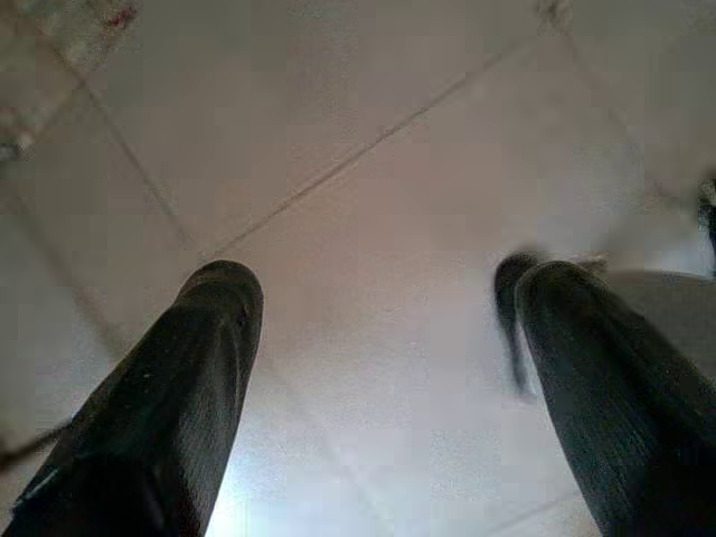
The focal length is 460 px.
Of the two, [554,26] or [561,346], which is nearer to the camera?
[561,346]

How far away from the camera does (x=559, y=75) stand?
0.561 meters

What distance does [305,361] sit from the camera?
2.321 feet

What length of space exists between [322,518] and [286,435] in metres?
0.159

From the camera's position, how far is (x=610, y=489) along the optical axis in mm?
69

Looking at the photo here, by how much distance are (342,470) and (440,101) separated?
0.579 metres

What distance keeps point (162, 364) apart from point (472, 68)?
60.5 centimetres

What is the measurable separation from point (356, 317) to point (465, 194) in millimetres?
238

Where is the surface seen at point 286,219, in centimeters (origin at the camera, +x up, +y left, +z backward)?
(6.9, 11.1, -67.0)

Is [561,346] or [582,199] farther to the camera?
[582,199]

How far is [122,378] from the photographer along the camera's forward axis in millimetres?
62

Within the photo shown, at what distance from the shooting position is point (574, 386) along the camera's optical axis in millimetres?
79

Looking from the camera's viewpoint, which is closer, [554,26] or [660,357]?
[660,357]

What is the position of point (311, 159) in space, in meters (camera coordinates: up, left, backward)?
(0.152, 0.072, -0.645)

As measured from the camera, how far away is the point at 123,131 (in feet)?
2.293

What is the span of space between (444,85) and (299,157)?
22.1 centimetres

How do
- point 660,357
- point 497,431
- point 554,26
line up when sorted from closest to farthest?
point 660,357
point 554,26
point 497,431

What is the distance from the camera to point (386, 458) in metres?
0.710

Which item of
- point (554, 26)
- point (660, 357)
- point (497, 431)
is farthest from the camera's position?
point (497, 431)

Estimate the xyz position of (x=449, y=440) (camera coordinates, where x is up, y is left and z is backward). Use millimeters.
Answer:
(-263, -132, -684)

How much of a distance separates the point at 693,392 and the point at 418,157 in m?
0.580

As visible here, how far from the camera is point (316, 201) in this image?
0.657 meters

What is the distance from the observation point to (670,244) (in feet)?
1.881
